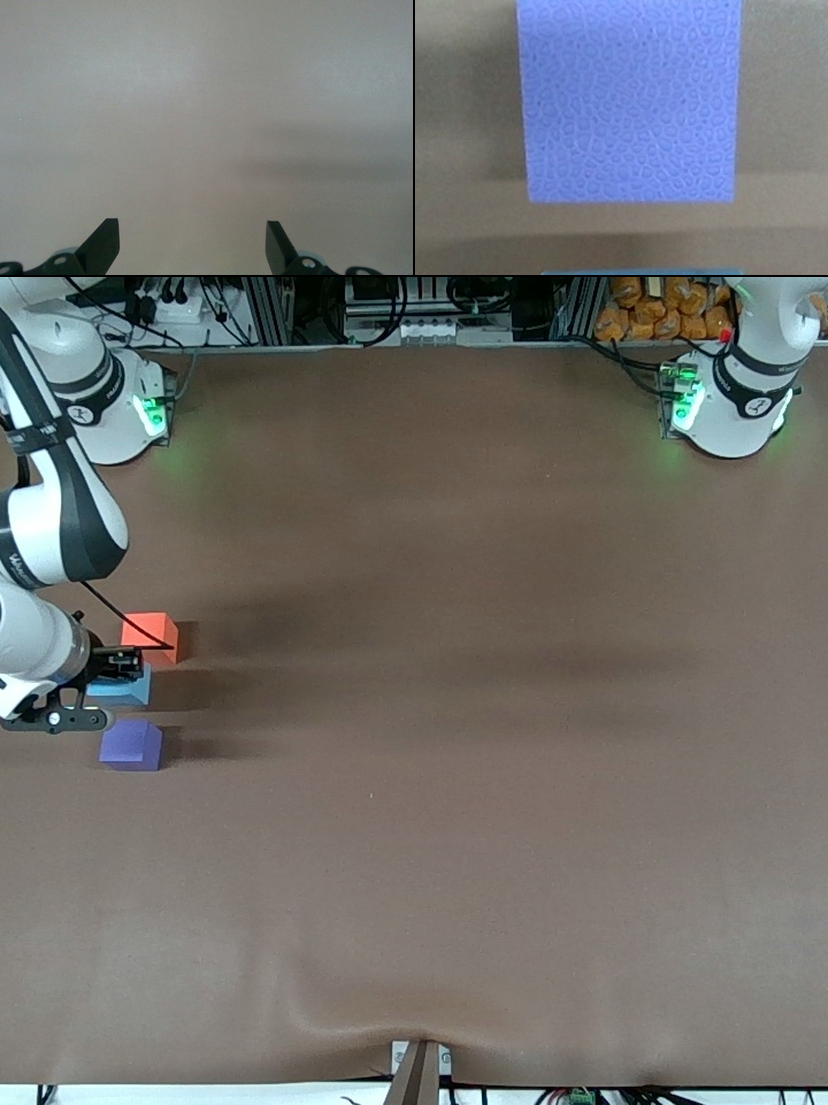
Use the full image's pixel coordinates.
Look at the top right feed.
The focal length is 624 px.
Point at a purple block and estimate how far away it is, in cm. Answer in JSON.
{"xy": [627, 97], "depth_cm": 16.5}
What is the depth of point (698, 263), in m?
0.25
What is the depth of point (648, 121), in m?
0.17
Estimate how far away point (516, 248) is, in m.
0.24
